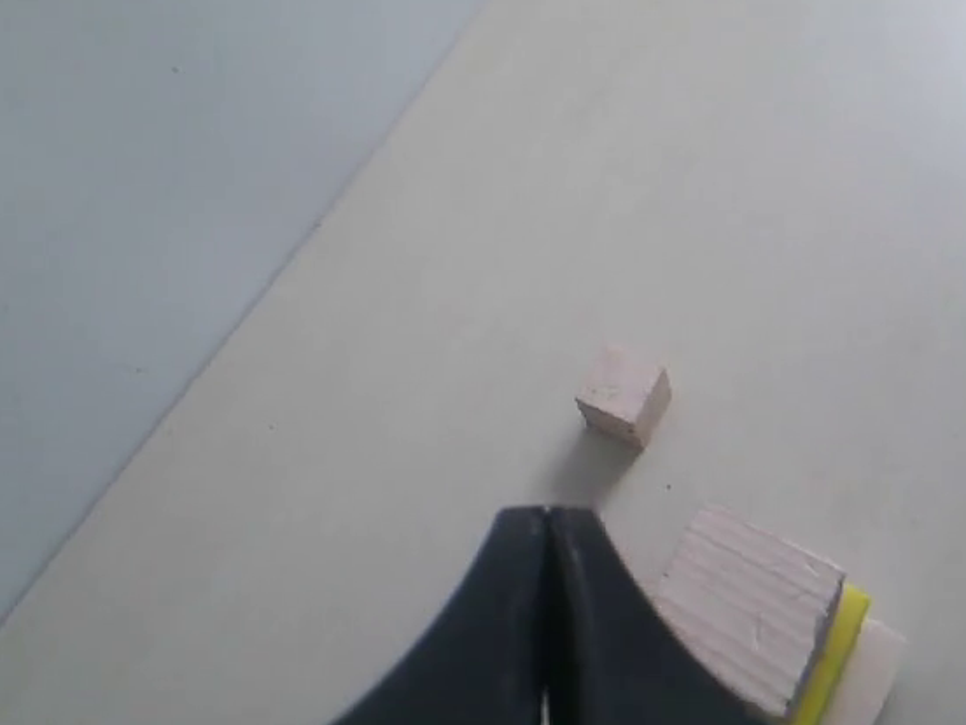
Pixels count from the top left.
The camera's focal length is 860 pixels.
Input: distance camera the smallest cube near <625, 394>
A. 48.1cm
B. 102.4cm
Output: A
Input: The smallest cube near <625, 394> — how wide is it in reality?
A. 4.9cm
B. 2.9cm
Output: A
